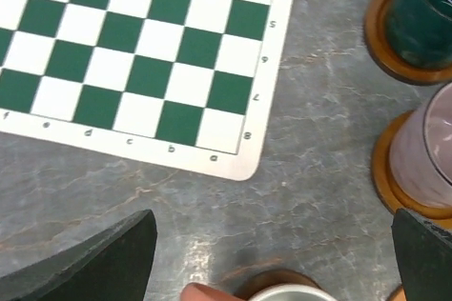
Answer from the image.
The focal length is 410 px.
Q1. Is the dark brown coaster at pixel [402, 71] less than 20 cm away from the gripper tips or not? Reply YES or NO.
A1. NO

